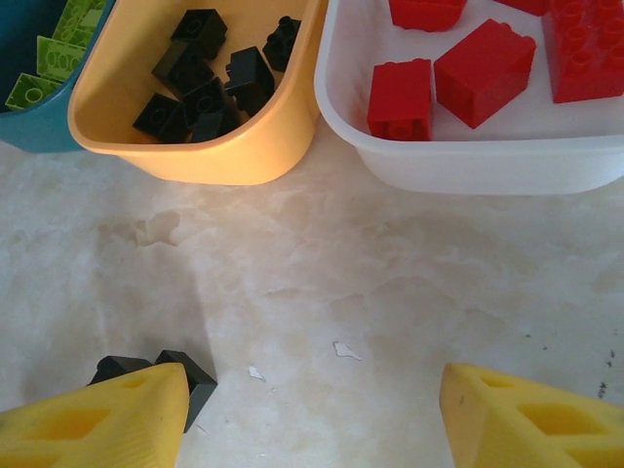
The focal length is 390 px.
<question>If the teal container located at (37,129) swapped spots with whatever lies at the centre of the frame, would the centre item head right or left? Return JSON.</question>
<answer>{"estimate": "left"}</answer>
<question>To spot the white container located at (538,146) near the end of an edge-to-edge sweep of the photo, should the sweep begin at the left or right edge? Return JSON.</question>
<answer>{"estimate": "left"}</answer>
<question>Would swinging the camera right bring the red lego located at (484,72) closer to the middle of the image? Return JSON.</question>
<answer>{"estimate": "yes"}</answer>
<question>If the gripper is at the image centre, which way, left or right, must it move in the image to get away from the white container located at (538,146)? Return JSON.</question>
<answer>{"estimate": "left"}</answer>
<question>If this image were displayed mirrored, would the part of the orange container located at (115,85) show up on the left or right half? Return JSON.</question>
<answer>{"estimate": "right"}</answer>
